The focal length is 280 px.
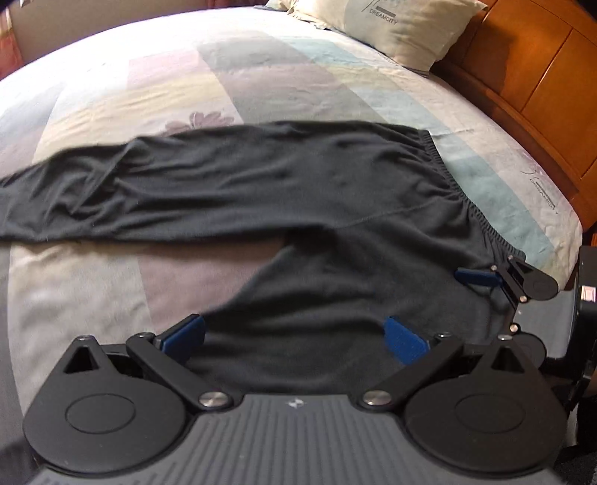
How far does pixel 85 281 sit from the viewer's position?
8.13 inches

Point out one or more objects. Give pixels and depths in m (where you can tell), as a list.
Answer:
- orange wooden headboard [530, 75]
- pastel patchwork bedsheet [112, 93]: 0.378 m

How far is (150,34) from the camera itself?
2.043 feet

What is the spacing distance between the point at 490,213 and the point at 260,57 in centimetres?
56.1

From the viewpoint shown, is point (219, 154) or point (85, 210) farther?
point (219, 154)

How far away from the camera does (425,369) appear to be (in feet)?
0.24

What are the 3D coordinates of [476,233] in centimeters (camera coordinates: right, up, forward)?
(23.8, 2.5, 30.7)

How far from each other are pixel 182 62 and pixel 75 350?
0.62 m

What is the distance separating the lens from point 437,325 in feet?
0.78

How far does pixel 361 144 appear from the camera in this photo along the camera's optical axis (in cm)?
36.0

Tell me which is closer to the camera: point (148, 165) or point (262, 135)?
point (148, 165)

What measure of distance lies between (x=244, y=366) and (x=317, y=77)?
0.53 metres

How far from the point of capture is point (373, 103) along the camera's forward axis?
46.1 centimetres

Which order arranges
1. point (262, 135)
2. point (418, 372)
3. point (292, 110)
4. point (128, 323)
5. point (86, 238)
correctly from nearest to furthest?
point (418, 372)
point (128, 323)
point (86, 238)
point (262, 135)
point (292, 110)

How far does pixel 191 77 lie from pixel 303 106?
233 mm

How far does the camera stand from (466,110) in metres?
0.57

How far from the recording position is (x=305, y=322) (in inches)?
8.65

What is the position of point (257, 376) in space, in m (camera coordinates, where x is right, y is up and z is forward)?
(-0.029, -0.093, 0.193)
